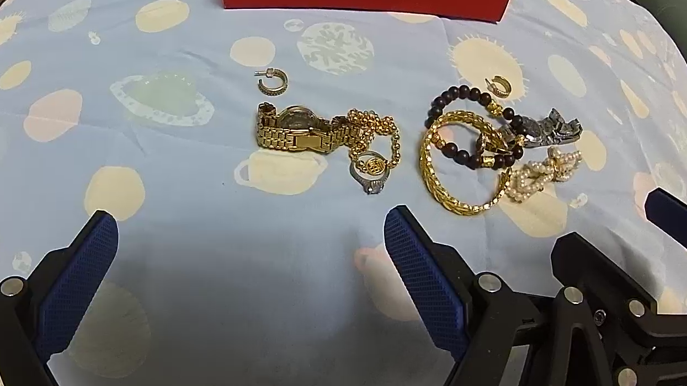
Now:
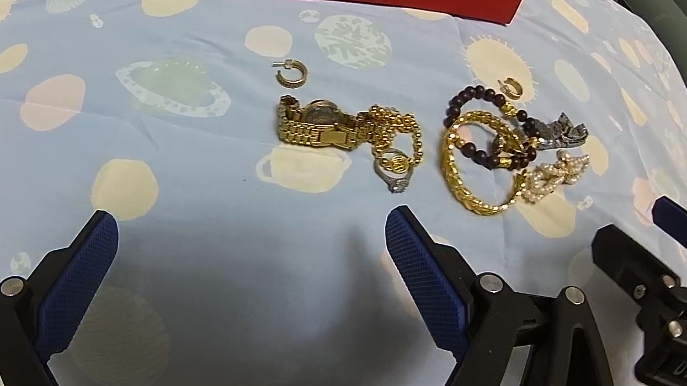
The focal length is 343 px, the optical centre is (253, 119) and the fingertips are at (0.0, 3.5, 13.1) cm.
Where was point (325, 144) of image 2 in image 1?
[301, 148]
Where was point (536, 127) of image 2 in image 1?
[523, 125]
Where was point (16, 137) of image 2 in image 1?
[20, 148]
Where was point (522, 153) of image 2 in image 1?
[506, 152]
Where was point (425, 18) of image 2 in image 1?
[412, 21]
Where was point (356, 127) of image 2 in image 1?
[330, 131]
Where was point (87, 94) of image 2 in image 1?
[84, 107]
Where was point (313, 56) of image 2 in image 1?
[295, 64]
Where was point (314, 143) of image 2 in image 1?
[291, 147]
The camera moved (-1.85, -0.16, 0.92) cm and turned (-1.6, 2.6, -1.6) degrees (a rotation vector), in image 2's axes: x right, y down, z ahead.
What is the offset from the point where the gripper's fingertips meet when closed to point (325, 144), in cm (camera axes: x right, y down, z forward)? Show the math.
Match in image 1: (301, 148)
Lens distortion: small
Corrected for the turn = (301, 148) rotated by (1.6, -2.6, 1.6) degrees = (284, 139)
Parallax in x = 284 − 325 = -41 px
Pixels from centre = 284 − 253 = 31 px
Depth = (focal length × move right − pixels from centre × move ahead) ÷ parallax = (343 × (-1.85) − 31 × 0.92) ÷ (-41) = (-634.55 − 28.52) ÷ (-41) = -663.07 ÷ (-41) = 16.2 cm
Right of the camera = (x − centre x) × depth ÷ focal length = (325 − 253) × 16.2 ÷ 343 = 3.4 cm
Down from the camera = (y − centre y) × depth ÷ focal length = (144 − 119) × 16.2 ÷ 343 = 1.2 cm
Offset = (right, down, depth) − fingertips = (3.4, 1.2, 16.2) − (0.0, 3.5, 13.1) = (3.4, -2.3, 3.1) cm
Between the fingers? no
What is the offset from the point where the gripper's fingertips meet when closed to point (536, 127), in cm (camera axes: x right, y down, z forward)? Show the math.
Match in image 1: (523, 125)
Lens distortion: too large to triangulate
Depth by eye ≈ 15.7 cm
Right of the camera ≈ 17.3 cm
Down from the camera ≈ 0.5 cm
Offset = (right, down, depth) − fingertips = (17.3, 0.5, 15.7) − (0.0, 3.5, 13.1) = (17.3, -3.0, 2.6) cm
Between the fingers? no
